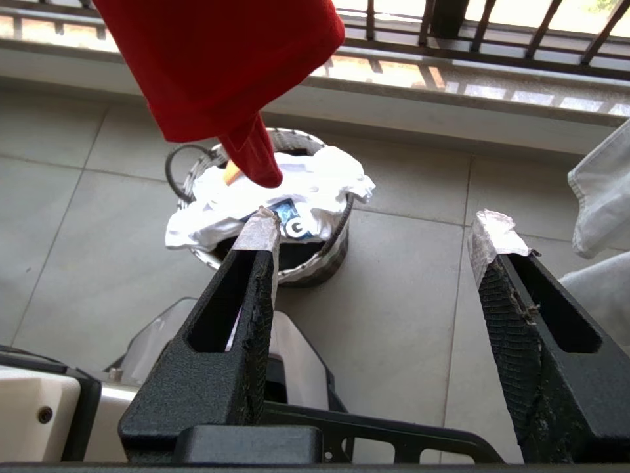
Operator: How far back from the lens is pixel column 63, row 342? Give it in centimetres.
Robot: I'd say 130.9 centimetres.
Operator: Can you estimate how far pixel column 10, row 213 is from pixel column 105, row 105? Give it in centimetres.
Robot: Best guess: 47.2 centimetres.
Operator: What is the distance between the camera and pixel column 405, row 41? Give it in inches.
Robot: Pixel column 405, row 41 sits about 41.2 inches away.
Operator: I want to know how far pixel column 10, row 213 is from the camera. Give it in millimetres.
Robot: Maybe 1453 millimetres.
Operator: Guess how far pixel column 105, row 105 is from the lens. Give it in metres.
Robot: Somewhere near 1.496 metres.
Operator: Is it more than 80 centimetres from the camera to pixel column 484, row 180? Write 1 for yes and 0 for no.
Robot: 1
